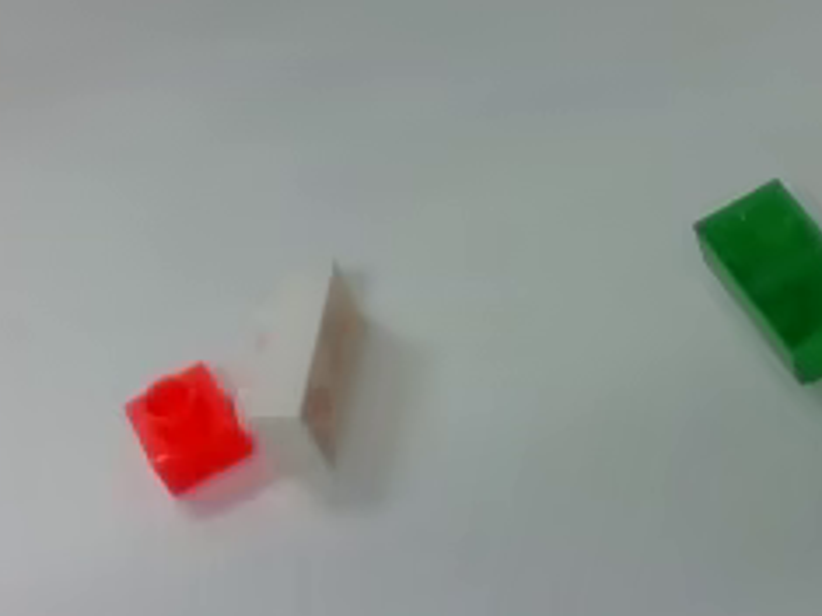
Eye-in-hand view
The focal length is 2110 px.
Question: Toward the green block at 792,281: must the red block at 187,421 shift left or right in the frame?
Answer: right

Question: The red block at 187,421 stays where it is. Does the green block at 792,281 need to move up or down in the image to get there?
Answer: down

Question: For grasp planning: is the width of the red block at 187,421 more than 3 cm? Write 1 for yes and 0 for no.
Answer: 0

